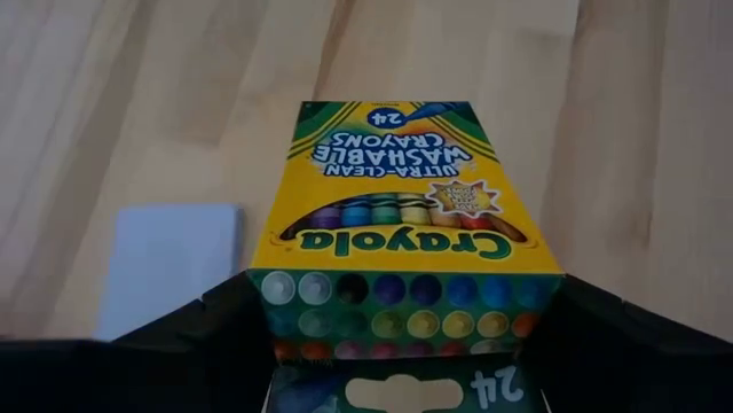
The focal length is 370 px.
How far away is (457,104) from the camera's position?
0.518ft

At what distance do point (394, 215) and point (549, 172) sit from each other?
0.13 metres

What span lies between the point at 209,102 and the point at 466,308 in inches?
7.93

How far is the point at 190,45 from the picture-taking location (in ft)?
0.78

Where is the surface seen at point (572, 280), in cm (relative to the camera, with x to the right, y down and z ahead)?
(4.7, 1.6, 8.6)

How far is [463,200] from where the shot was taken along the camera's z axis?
10.8 centimetres

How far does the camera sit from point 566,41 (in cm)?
20.9

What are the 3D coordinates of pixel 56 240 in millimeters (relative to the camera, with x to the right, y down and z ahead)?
(-183, 18, 215)

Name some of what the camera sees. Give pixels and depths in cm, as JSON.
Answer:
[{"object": "yellow-green crayon box", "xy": [401, 218], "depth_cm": 10.1}]

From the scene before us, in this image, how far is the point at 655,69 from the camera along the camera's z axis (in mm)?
200

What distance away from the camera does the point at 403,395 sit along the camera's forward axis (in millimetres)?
97

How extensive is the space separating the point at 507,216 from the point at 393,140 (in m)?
0.05

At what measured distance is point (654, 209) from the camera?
18.3cm

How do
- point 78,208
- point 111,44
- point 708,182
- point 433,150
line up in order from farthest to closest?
1. point 111,44
2. point 78,208
3. point 708,182
4. point 433,150

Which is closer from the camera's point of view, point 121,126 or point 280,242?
point 280,242

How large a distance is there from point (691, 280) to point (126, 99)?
0.33 metres

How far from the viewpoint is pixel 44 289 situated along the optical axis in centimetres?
20.9

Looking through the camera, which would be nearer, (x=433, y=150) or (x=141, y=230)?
(x=433, y=150)
